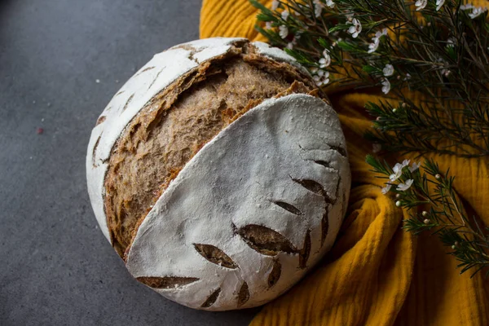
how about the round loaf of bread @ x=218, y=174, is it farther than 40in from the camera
No
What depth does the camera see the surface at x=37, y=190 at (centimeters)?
74.2cm
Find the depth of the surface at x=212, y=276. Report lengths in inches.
23.2in
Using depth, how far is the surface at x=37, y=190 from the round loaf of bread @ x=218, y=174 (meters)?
0.244m
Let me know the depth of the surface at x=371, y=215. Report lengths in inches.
25.6in
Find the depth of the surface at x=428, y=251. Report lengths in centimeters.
67.4cm
